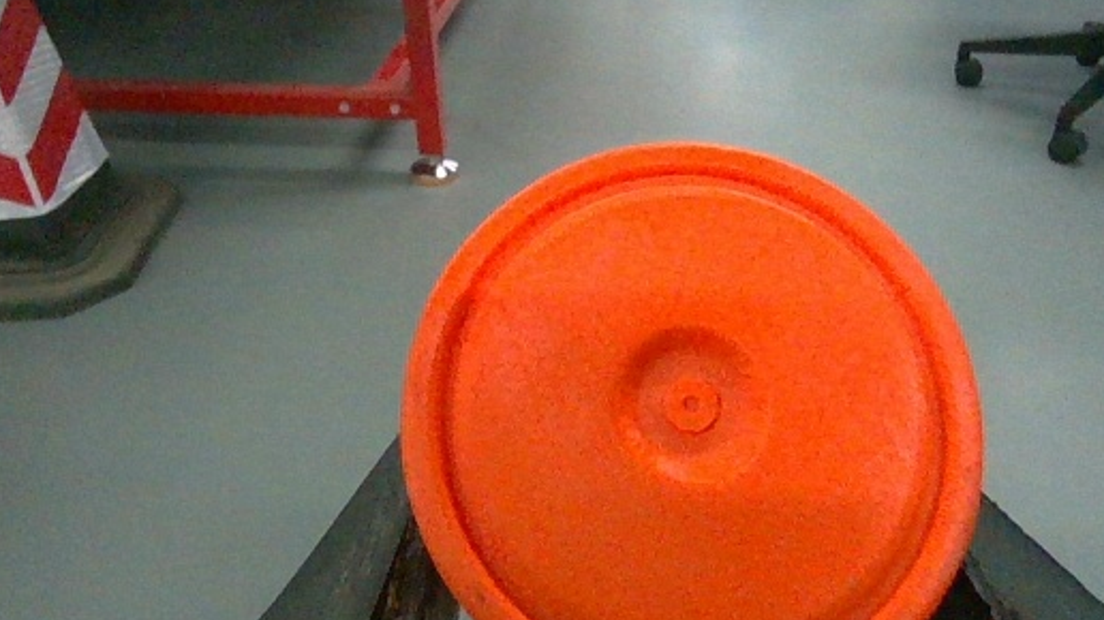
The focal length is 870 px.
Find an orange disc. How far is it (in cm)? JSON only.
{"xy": [694, 409], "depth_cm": 6.8}
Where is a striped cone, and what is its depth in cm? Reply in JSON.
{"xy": [13, 221], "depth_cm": 109.0}
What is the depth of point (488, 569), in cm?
6.5
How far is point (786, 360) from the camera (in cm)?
6.7
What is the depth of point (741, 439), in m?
0.067
